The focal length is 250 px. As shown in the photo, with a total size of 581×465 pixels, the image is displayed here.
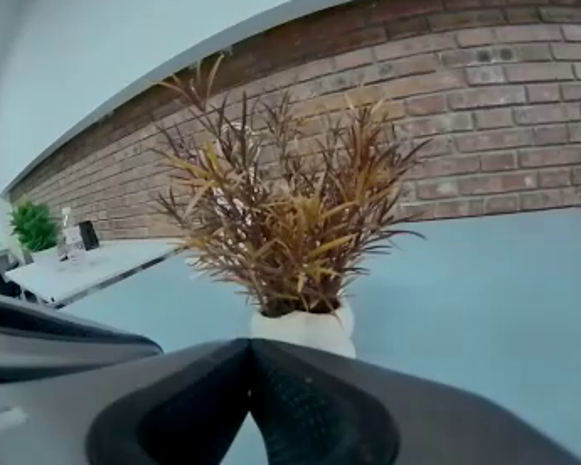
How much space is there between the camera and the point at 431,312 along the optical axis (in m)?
0.308

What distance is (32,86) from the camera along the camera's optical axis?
110.1 centimetres

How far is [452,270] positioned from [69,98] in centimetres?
173.7

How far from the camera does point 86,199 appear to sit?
4.180 ft

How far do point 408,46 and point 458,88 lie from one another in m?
0.179

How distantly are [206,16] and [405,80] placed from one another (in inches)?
25.10

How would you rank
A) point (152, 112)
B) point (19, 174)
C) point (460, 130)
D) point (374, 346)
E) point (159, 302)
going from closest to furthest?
point (374, 346), point (159, 302), point (460, 130), point (152, 112), point (19, 174)

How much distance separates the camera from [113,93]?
32.77 inches

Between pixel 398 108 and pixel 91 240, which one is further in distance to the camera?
pixel 91 240

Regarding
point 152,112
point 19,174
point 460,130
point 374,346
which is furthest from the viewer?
point 19,174

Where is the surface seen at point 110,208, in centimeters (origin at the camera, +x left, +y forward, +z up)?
(99.4, 119.2, 12.8)

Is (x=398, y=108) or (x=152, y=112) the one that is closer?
(x=398, y=108)

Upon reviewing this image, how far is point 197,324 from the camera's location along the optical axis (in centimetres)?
35.8

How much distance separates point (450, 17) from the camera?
1.727 ft

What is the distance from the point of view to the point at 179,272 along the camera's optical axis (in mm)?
599

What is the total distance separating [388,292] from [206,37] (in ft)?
2.784

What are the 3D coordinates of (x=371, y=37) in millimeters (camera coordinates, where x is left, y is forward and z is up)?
(-250, 614, 549)

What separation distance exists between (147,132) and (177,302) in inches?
35.10

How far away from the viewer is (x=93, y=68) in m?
0.840

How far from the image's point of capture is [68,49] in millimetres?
878

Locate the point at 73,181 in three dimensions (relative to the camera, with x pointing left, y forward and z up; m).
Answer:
(1.422, 1.293, 0.330)

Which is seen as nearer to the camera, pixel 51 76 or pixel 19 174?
pixel 51 76

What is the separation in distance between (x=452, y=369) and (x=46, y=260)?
1.171m
